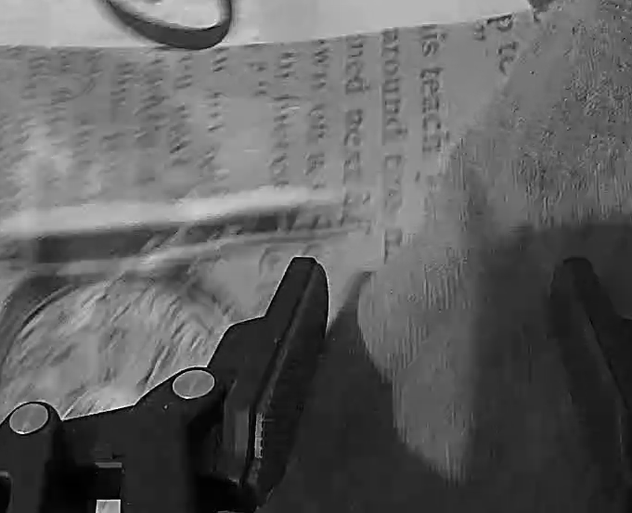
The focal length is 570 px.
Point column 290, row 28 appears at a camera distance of 6.6 inches.
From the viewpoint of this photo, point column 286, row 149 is 6.4 inches away.
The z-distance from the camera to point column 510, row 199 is 4.6 inches.
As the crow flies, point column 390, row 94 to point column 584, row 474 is 4.3 inches.
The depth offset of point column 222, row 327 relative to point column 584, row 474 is 2.1 inches.
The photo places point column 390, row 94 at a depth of 6.0 inches.
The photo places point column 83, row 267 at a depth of 6.7 inches.
